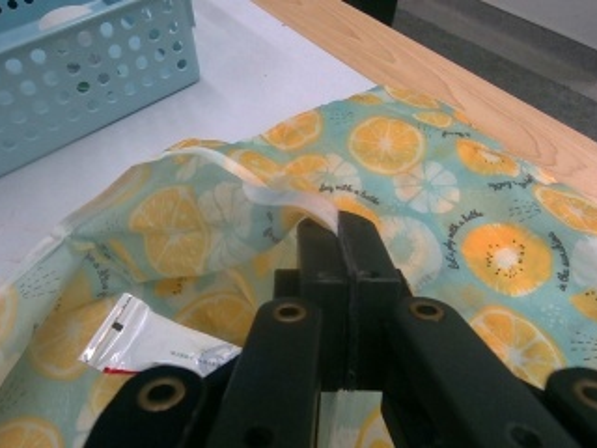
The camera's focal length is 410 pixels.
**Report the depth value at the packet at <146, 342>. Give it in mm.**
174 millimeters

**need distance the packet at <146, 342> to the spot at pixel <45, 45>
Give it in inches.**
7.6 inches

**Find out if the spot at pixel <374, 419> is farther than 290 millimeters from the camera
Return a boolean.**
false

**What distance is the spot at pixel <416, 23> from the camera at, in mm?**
1537 millimeters

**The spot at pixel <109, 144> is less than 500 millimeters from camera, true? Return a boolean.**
true

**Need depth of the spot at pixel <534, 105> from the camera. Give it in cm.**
125.8 centimeters

